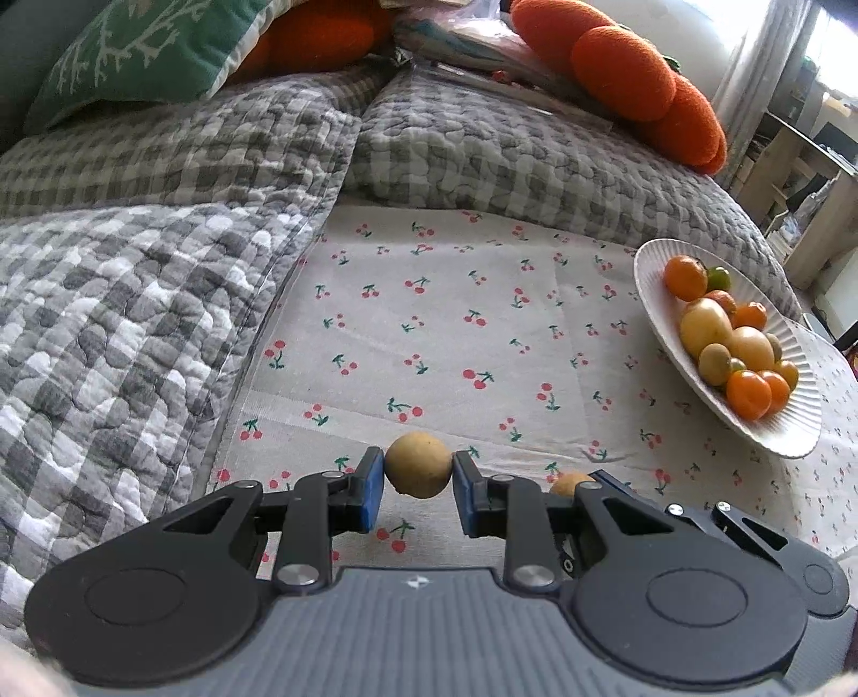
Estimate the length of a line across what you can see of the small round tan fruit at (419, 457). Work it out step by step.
True size ≈ 2.4 cm
Edges: (408, 495), (427, 434)
Size in pixels = √((427 - 408)² + (495 - 434)²) = 64 px
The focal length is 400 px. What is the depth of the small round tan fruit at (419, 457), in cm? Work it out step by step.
Distance = focal length × true size / size in pixels = 400 × 2.4 / 64 = 15.0 cm
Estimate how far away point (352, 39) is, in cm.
35.5
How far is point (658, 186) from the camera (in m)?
0.320
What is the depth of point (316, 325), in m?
0.227
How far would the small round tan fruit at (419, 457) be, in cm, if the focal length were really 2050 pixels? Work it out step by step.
Distance = focal length × true size / size in pixels = 2050 × 2.4 / 64 = 76.9 cm
